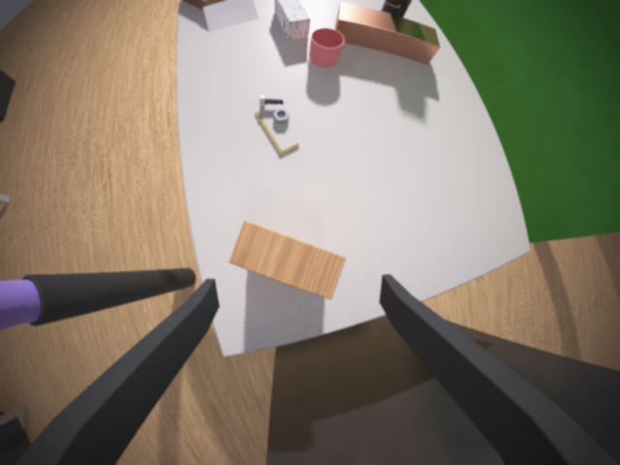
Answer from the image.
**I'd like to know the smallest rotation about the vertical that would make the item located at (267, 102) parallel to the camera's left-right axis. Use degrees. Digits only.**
2

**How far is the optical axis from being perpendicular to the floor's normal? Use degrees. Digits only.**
82

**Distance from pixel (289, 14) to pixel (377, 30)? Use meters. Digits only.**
0.144

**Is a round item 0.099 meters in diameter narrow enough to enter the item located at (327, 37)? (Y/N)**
N

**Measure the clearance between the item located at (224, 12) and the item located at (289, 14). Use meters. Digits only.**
0.032

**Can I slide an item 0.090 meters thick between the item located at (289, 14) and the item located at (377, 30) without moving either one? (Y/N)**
N

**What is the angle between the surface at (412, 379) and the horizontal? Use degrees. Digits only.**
90

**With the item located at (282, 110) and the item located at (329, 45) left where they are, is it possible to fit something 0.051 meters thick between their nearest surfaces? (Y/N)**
Y

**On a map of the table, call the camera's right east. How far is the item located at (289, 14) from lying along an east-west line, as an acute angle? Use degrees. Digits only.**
71

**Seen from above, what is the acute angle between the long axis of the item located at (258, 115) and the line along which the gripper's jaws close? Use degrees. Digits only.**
61

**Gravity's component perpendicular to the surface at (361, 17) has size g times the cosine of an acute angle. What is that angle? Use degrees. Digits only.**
1

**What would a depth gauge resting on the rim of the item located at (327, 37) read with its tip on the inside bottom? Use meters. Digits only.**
0.043

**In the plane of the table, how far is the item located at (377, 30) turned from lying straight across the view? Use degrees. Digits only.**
6

